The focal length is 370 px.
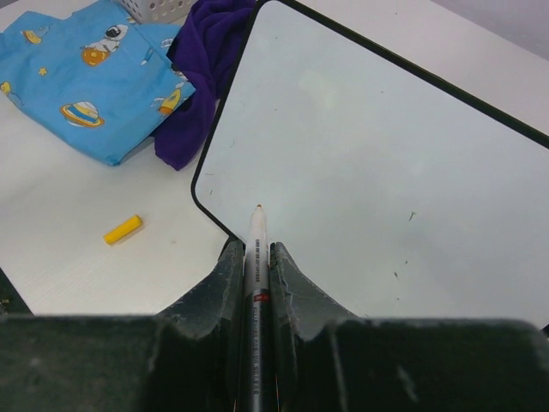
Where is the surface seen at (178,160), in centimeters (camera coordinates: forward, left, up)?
(41.7, 10.9, 5.2)

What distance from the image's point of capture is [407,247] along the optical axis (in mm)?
270

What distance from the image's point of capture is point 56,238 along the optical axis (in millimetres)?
381

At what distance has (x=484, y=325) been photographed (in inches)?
1.36

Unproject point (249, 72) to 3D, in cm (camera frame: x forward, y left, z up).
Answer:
(30.9, 2.1, 11.1)

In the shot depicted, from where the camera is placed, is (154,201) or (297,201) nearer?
(297,201)

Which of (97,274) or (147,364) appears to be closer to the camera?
(147,364)

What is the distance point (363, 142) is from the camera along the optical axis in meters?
0.270

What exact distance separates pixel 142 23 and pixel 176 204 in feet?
0.949

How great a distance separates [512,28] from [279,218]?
0.500 m

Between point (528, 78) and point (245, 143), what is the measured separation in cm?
44.2

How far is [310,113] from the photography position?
0.286m

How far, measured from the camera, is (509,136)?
0.220 m

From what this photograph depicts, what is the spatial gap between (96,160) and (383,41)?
0.431 metres

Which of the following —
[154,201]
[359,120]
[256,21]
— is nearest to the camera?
[359,120]

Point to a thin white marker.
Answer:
(256, 232)

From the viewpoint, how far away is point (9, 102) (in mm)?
466

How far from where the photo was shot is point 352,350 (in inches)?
1.29
